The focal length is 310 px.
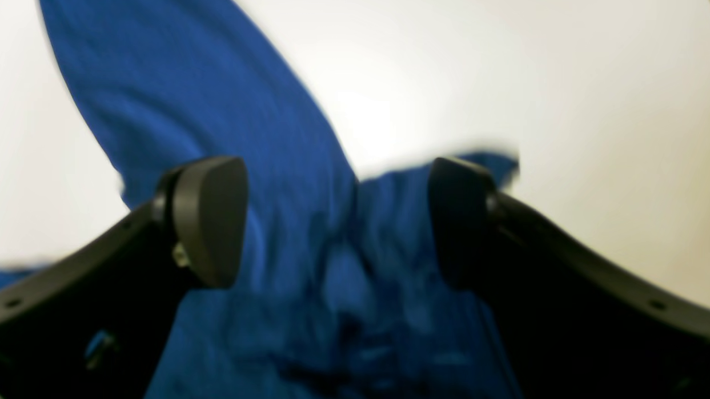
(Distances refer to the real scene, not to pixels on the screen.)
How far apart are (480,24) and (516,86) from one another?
1.66 inches

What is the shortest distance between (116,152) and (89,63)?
6.8cm

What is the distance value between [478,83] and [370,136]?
0.226 feet

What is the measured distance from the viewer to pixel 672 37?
0.545ft

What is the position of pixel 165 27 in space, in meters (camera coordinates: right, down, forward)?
(-0.128, -0.116, 0.209)

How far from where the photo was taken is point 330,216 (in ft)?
0.630

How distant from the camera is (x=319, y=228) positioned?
0.193 meters

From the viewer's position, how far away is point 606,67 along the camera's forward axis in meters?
0.171

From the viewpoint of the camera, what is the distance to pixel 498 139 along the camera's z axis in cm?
17.9

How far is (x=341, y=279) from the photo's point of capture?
0.622 feet

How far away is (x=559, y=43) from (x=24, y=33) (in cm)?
37.1

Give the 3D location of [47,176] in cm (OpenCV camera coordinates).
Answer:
(-22.4, -1.7, 22.4)

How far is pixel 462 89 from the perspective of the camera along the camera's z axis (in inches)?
7.17

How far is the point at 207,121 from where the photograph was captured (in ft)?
0.674

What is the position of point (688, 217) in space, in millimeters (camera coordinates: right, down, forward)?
(177, 10, 165)

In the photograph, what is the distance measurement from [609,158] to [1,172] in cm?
41.1

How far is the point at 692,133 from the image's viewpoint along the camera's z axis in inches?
6.48

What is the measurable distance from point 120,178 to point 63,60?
99 mm
